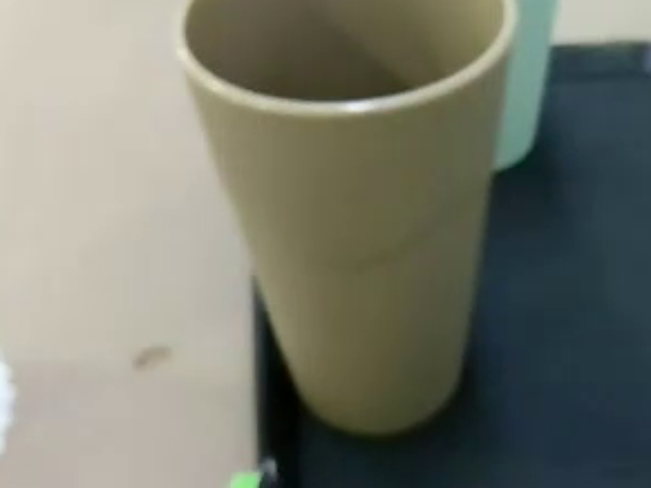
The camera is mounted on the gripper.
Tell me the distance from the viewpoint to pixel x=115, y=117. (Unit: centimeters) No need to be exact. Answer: 44 cm
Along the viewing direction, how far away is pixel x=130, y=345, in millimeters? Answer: 335 mm
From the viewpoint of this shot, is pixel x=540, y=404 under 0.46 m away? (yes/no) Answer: yes
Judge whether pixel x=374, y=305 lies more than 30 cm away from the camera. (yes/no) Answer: no
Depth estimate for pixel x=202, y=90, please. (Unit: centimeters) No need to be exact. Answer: 18 cm
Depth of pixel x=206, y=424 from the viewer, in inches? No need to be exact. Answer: 12 in
